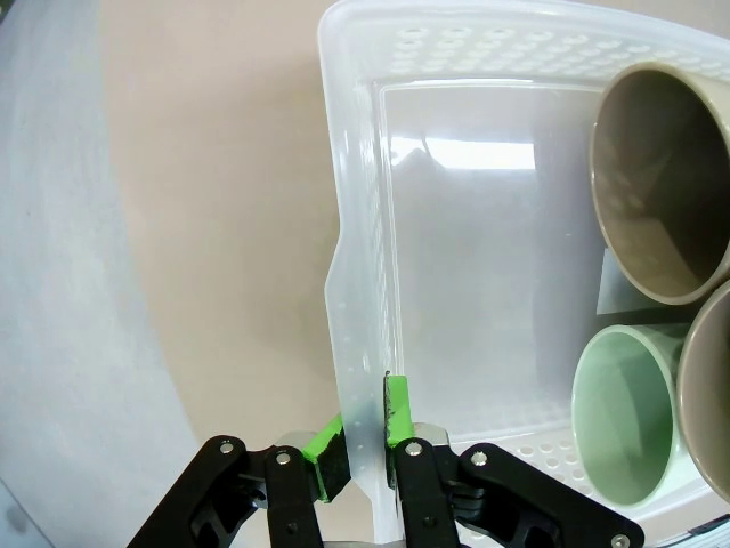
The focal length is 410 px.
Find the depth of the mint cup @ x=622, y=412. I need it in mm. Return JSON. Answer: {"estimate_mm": 177}
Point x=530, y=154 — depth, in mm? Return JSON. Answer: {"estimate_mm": 173}
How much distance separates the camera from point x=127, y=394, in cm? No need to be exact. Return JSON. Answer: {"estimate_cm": 43}
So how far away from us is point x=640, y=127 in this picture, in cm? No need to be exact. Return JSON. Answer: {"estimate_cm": 14}
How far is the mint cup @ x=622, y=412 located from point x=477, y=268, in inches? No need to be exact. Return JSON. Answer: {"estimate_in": 4}
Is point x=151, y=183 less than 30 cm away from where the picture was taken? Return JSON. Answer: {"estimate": true}
